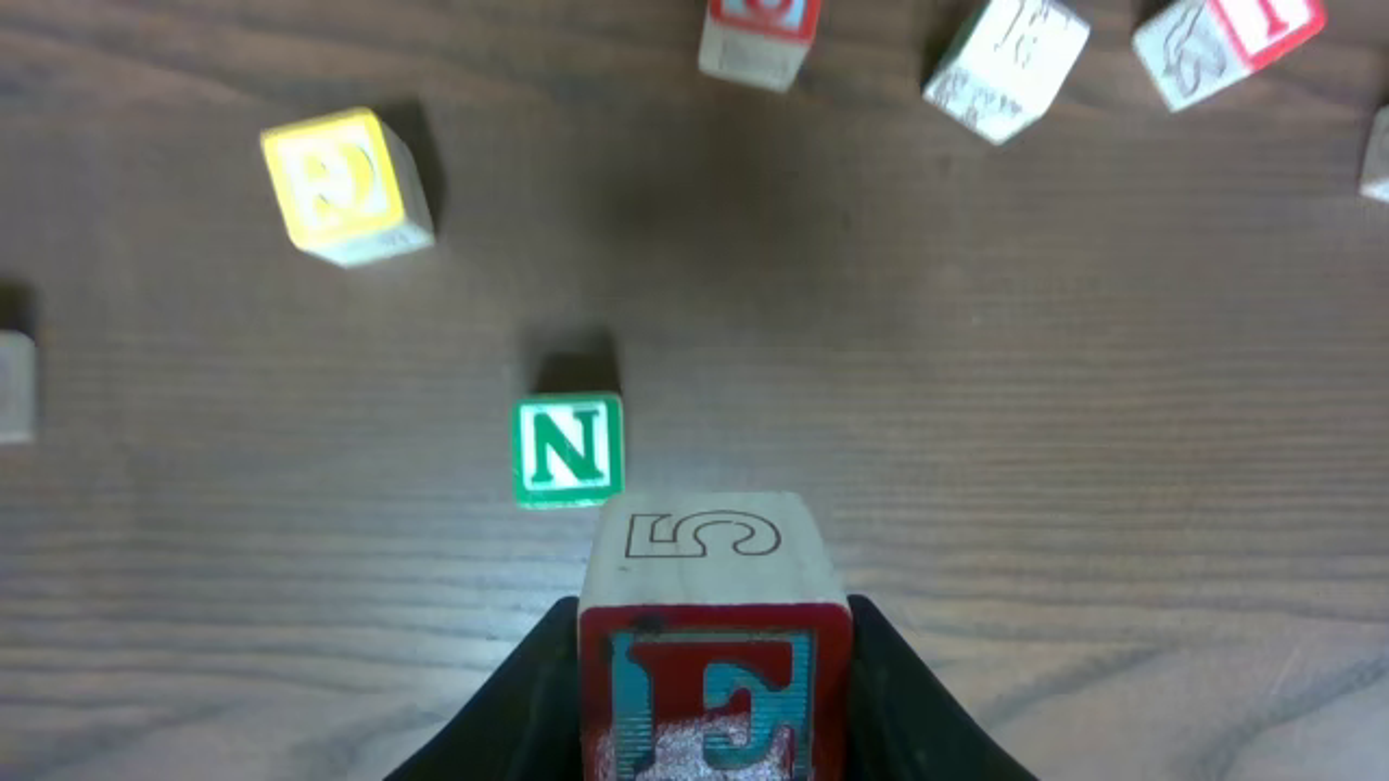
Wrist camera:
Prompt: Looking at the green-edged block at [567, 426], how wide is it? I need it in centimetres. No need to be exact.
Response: Around 3 cm

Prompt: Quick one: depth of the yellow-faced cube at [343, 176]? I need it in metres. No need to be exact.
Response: Around 0.18 m

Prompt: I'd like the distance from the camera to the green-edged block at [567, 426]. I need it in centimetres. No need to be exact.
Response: Around 19 cm

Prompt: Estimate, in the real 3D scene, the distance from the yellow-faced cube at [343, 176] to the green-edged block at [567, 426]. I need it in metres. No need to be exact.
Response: Around 0.09 m

